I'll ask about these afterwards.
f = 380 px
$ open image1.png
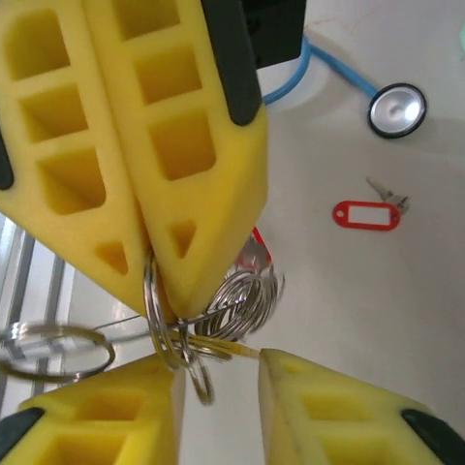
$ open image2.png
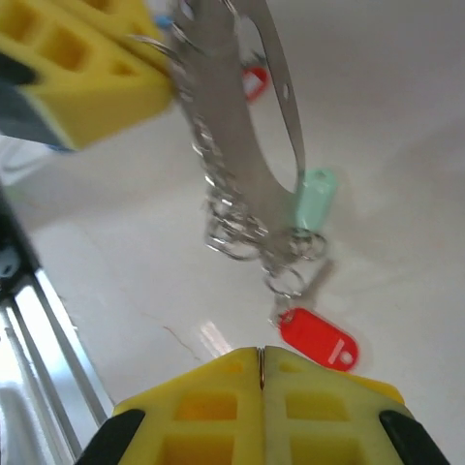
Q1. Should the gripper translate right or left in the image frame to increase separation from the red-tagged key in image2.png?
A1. left

